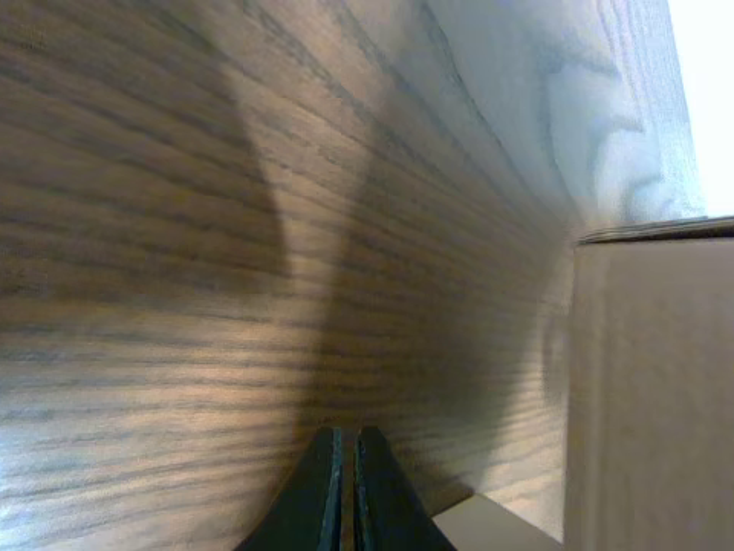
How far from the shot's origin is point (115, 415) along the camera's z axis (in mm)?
97

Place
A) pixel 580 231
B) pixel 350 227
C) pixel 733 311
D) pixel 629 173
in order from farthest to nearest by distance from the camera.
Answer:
1. pixel 629 173
2. pixel 580 231
3. pixel 350 227
4. pixel 733 311

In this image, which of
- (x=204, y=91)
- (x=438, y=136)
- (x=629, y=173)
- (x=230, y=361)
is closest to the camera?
(x=204, y=91)

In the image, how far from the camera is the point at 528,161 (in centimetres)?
21.6

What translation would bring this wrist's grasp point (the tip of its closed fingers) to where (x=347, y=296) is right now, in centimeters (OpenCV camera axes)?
(0.0, -2.8, 5.0)

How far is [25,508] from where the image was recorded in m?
0.09

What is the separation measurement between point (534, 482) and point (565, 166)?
281mm

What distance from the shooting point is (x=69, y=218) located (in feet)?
0.26

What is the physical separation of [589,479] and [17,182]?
106mm

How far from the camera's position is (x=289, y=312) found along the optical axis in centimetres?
12.8

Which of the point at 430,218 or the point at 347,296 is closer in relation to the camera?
the point at 347,296

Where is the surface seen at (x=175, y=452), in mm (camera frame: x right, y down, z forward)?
(-44, 41, 112)

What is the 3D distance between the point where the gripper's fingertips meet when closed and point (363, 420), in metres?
0.08

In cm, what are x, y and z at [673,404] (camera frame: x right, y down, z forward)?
(4.7, 2.0, 7.8)

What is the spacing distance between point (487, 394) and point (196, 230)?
0.20 m

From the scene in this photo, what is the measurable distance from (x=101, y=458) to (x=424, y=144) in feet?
0.39

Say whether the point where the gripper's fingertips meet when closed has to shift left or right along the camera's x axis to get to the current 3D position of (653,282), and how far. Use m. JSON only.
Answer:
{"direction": "right", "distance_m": 0.050}

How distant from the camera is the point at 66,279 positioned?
0.271 ft

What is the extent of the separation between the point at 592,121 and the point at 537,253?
7.6 centimetres

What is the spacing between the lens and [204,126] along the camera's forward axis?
0.10m

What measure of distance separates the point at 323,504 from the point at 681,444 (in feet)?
0.18

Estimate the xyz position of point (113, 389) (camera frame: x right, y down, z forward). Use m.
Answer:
(-0.050, 0.023, 0.096)

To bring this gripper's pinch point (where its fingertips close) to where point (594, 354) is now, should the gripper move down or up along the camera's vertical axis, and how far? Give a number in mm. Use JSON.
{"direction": "up", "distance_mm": 20}

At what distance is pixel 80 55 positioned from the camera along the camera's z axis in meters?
0.07

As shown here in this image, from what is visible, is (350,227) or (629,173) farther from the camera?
(629,173)

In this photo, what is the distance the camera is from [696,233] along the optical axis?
7.6cm

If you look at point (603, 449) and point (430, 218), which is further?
point (430, 218)
